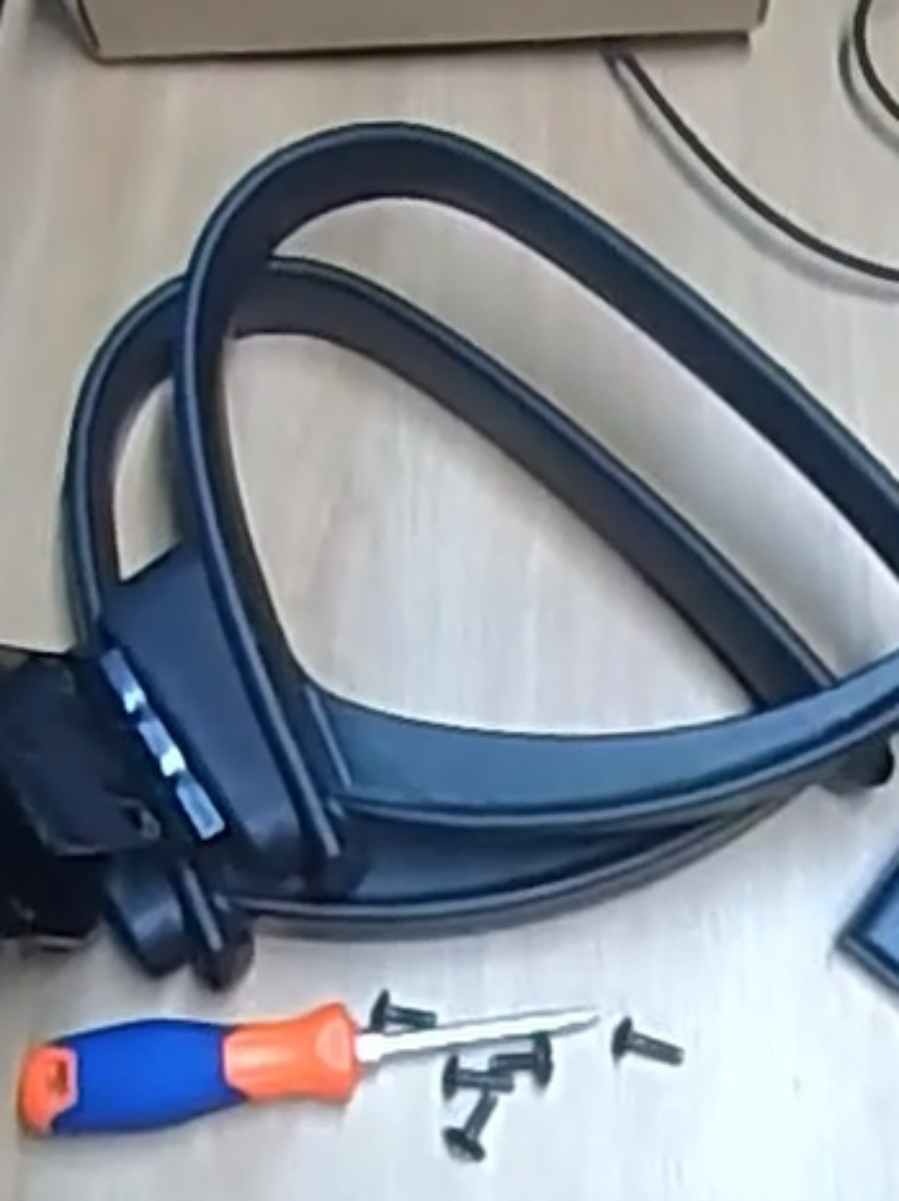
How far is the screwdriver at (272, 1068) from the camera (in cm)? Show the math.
Edge pixels: (20, 1076), (598, 1028)
Real size across the view ≈ 18.7 cm
Apparent size = sqrt((598 - 20)^2 + (1076 - 1028)^2) = 580 px
Focal length ≈ 1710 px
Distance from the camera = focal length * real size / apparent size = 1710 * 18.7 / 580 = 55.1 cm
